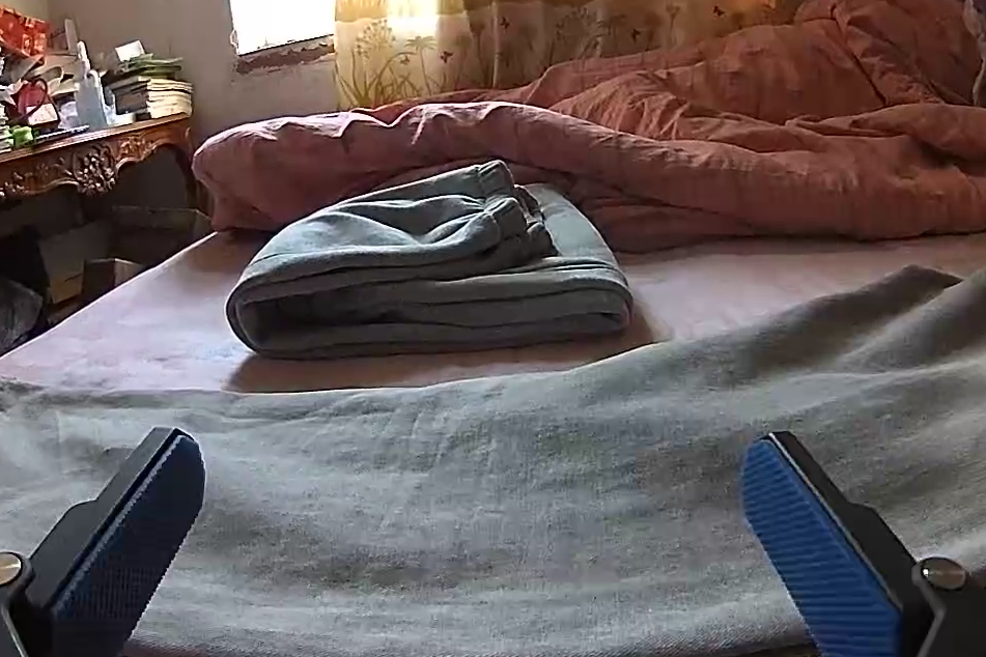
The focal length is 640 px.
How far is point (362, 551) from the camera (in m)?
0.23
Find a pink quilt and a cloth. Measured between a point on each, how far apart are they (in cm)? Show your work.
Pink quilt: pixel (837, 119), depth ≈ 67.8 cm
Cloth: pixel (462, 260), depth ≈ 47.5 cm
Gap in the image plane ≈ 48.6 cm
Depth gap = 67.8 - 47.5 = 20.3 cm
Straight-line distance = √(gap in the image plane² + depth gap²) = √(48.6² + 20.3²) = 52.7 cm
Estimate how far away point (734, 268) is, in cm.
53.4
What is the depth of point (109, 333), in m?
0.57
